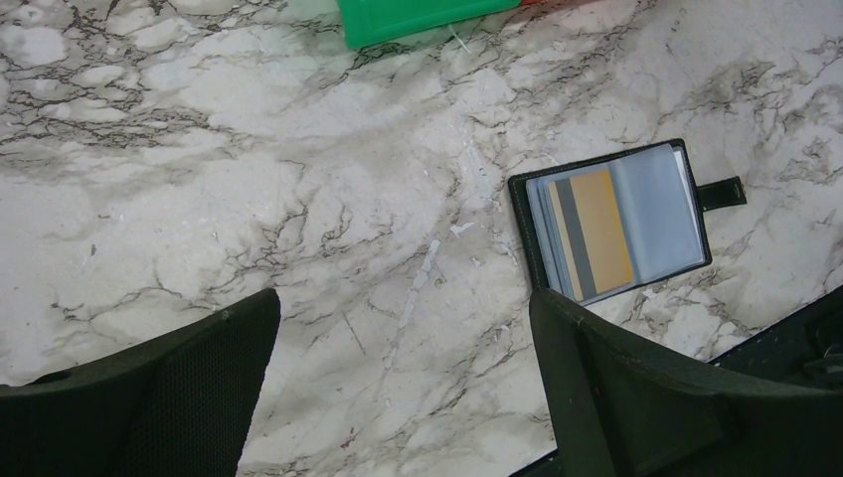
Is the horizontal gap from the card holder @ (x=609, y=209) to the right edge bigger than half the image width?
no
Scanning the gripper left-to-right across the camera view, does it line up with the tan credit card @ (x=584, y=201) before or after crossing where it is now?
after
